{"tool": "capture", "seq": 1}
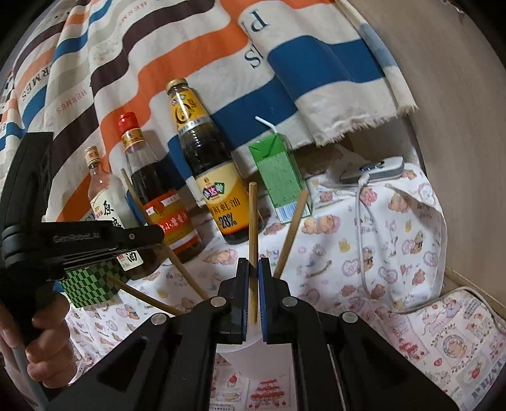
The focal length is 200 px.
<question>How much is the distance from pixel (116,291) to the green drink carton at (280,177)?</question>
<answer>33.0 centimeters.</answer>
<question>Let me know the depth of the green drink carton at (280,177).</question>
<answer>22.3 centimeters.</answer>
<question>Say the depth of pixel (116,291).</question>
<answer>25.9 centimeters.</answer>
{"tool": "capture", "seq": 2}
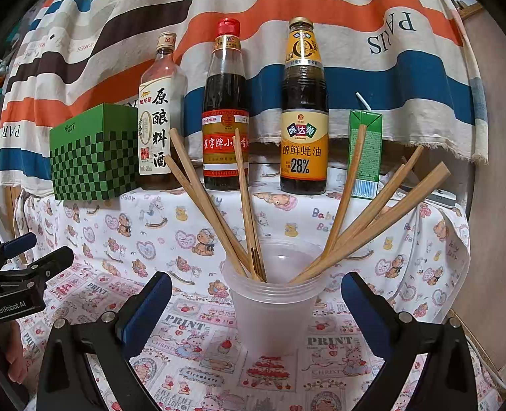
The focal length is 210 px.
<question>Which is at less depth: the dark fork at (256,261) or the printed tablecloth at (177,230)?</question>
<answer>The dark fork.</answer>
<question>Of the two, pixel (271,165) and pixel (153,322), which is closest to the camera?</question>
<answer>Pixel (153,322).</answer>
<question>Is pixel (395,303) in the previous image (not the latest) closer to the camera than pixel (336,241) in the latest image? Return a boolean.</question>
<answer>False</answer>
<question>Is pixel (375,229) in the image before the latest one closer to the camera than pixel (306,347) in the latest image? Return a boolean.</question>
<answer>False</answer>
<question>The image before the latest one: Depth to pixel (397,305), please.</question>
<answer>21.4 centimeters.</answer>
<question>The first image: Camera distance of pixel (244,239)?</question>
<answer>24.5 centimeters.</answer>
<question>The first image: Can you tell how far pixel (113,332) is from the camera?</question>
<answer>28.6 centimeters.</answer>
